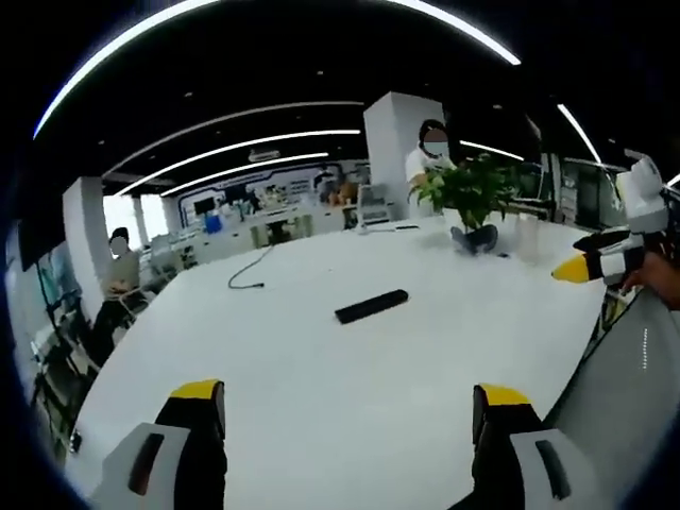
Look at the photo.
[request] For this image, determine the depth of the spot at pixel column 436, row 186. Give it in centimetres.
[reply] About 72.6 cm from the camera.
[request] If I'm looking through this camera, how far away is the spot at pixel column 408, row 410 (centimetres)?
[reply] Looks like 21.3 cm.
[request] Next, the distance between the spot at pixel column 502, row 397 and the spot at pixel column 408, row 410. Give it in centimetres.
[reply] The distance is about 16.9 cm.
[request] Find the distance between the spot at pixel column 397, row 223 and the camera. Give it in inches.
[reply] About 47.6 in from the camera.
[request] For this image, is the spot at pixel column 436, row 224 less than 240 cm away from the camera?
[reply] Yes.
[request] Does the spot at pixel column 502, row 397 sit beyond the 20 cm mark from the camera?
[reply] No.
